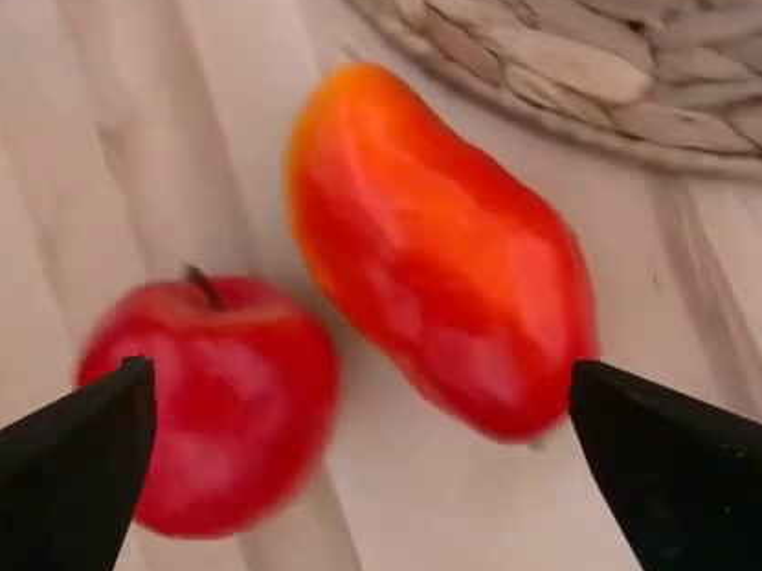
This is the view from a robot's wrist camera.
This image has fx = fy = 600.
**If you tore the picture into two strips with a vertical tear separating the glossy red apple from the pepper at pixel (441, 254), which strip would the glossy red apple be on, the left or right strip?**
left

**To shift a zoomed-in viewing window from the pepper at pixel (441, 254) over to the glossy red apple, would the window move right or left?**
left

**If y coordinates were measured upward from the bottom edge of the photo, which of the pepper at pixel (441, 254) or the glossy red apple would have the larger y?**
the pepper

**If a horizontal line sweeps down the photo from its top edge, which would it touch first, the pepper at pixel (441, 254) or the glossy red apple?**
the pepper

